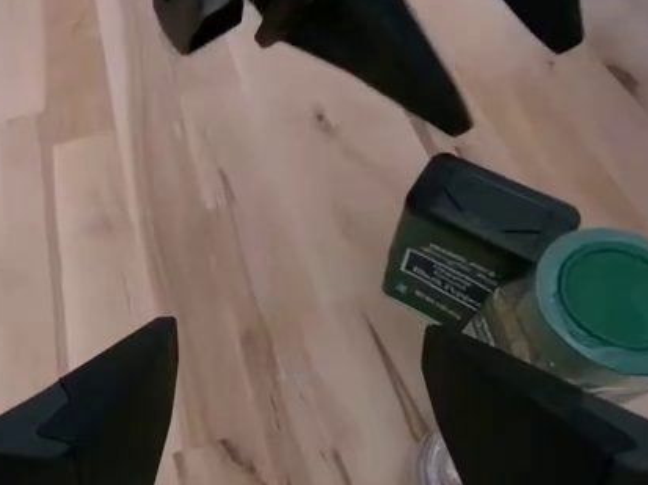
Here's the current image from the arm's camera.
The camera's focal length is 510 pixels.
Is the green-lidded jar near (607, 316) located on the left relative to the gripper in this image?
no
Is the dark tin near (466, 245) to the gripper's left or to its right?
right
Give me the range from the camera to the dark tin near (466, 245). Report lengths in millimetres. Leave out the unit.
188
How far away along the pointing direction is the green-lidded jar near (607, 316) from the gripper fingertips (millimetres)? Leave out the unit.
27
